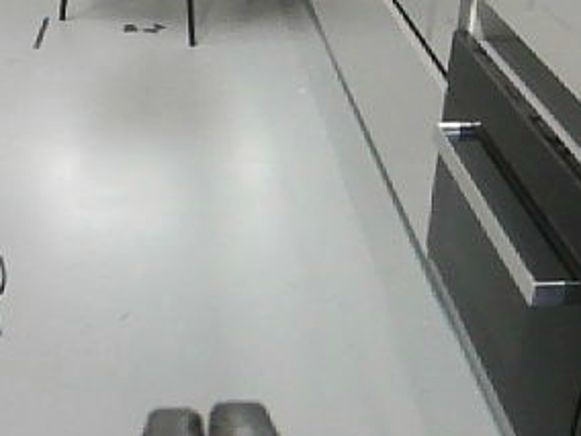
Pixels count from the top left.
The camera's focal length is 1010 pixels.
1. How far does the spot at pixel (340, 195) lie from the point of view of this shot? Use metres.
I'd say 2.155 metres.
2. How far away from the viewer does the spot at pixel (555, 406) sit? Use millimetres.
Maybe 1233 millimetres.
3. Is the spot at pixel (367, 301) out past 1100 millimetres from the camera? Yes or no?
Yes.
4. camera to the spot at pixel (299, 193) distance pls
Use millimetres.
It's about 2158 millimetres away.
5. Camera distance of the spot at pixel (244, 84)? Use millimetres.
The depth is 2672 millimetres.
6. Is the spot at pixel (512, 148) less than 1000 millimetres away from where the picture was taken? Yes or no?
No.
